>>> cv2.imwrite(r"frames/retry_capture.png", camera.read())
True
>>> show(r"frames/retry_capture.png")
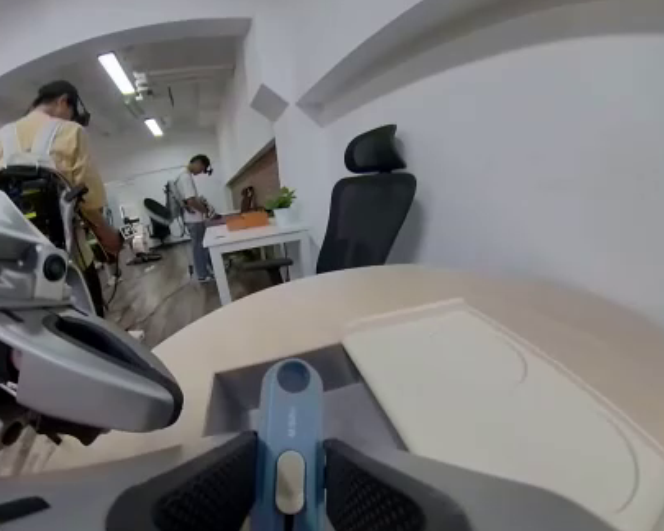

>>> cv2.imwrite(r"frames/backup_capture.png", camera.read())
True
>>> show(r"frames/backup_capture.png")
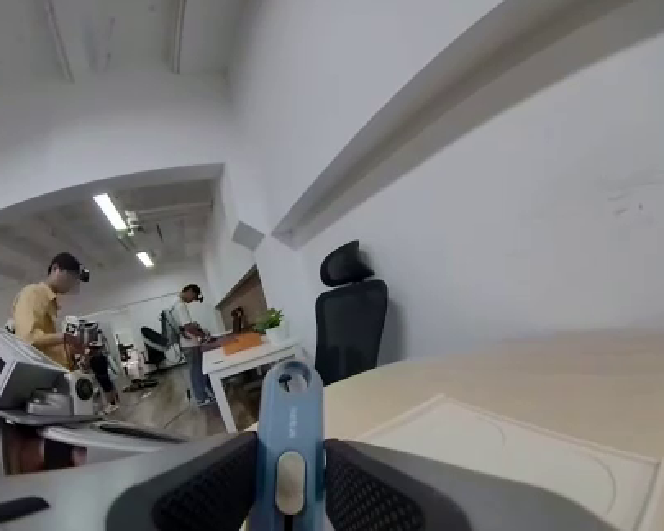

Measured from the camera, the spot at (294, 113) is 112 cm away.
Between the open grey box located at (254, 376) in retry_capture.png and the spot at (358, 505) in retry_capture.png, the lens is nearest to the spot at (358, 505) in retry_capture.png.
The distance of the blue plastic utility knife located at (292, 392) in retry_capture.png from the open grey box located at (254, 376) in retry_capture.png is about 11 cm.
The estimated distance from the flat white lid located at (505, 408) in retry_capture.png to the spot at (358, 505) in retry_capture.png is 13 cm.
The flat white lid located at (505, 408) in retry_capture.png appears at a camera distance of 13 cm.
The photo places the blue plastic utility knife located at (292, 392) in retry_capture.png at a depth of 10 cm.
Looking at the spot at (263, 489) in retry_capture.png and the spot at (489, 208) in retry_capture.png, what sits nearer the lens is the spot at (263, 489) in retry_capture.png.
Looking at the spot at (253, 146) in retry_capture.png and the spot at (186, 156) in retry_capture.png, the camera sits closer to the spot at (253, 146) in retry_capture.png.
